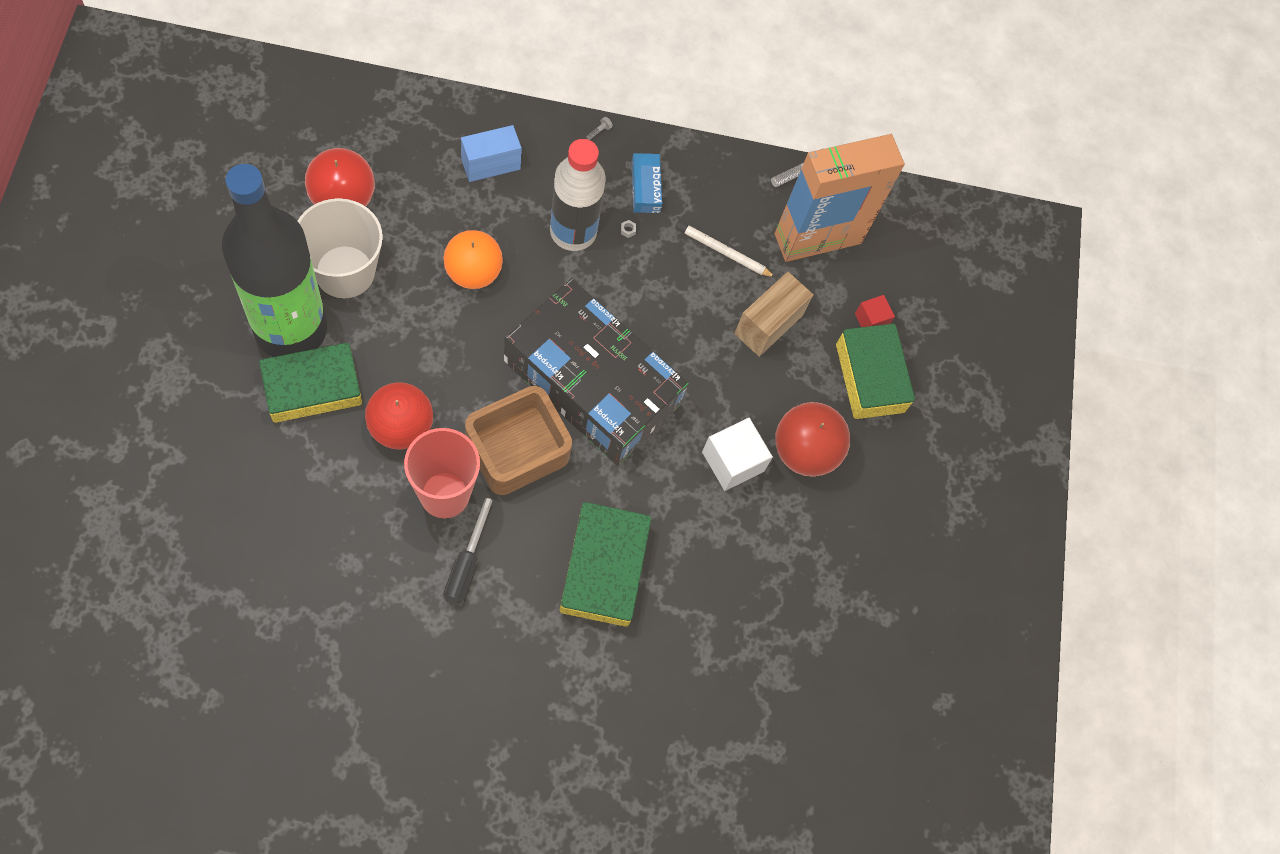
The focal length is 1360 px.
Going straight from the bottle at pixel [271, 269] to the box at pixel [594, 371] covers 1 foot.
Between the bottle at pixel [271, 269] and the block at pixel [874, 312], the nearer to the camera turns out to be the bottle.
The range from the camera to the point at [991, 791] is 4 feet.
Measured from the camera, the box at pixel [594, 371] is 5 feet away.
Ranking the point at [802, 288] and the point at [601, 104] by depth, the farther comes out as the point at [601, 104].
